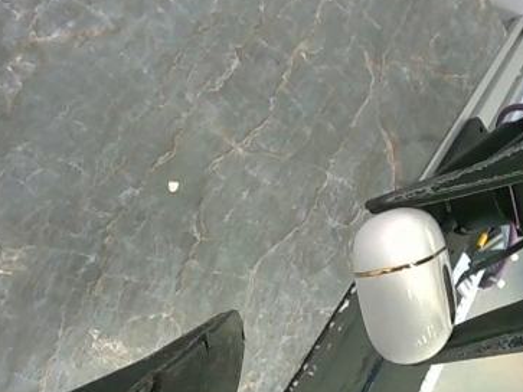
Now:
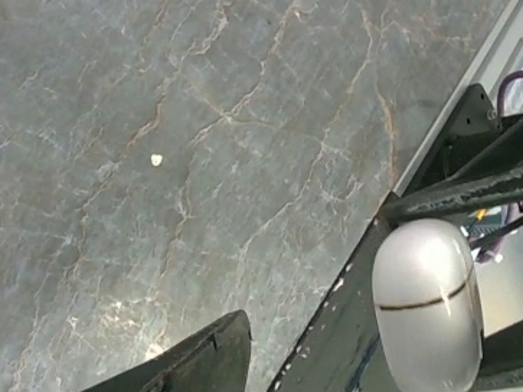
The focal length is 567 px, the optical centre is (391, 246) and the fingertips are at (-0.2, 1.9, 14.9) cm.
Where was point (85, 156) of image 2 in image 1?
[109, 182]
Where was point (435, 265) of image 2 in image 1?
[405, 239]
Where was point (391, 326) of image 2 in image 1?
[365, 291]
